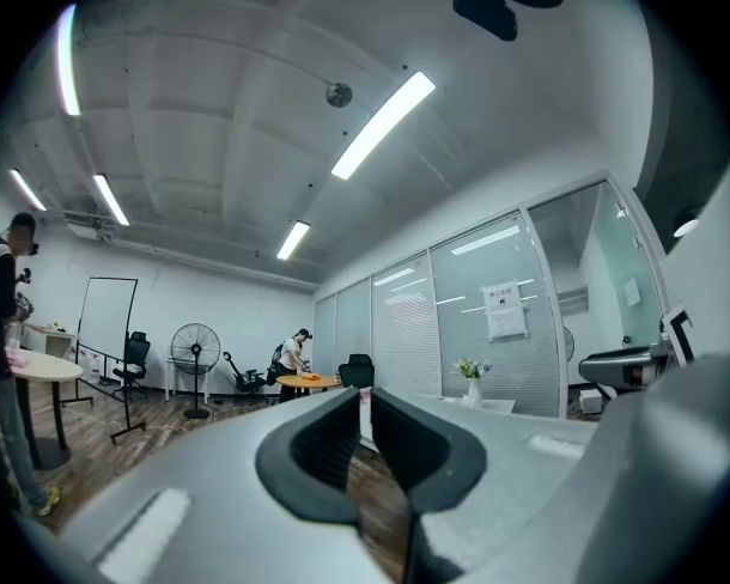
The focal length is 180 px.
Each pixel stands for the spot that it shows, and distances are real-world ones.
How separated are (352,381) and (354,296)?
56.38 inches

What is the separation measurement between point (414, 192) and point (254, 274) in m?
3.396

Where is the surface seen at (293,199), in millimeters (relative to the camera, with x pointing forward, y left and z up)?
(2856, 1237, 1633)

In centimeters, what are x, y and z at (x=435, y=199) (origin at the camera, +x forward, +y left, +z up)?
(211.1, -89.8, 119.9)

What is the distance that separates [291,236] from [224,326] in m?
2.429

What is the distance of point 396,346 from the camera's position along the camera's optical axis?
2175mm

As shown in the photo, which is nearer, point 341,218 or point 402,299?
point 402,299

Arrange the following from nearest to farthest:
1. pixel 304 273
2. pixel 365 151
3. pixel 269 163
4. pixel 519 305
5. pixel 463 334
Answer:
pixel 519 305 < pixel 365 151 < pixel 463 334 < pixel 269 163 < pixel 304 273

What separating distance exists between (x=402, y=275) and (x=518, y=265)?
1.343 m

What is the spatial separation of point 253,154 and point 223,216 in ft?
5.472

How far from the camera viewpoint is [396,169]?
89.54 inches

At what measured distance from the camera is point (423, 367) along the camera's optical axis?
1824 millimetres

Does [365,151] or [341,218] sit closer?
[365,151]

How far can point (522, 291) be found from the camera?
1.233 m

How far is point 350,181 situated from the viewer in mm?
2475

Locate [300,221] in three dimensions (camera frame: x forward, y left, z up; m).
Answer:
(2.293, 0.863, 0.955)

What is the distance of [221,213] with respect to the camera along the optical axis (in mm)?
2894

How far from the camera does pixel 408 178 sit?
2404mm

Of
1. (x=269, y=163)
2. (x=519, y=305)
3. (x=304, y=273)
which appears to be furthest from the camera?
(x=304, y=273)

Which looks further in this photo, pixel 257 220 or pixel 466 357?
pixel 257 220

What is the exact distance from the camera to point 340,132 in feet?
6.056

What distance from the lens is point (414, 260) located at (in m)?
2.229

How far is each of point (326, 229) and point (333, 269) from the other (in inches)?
34.74
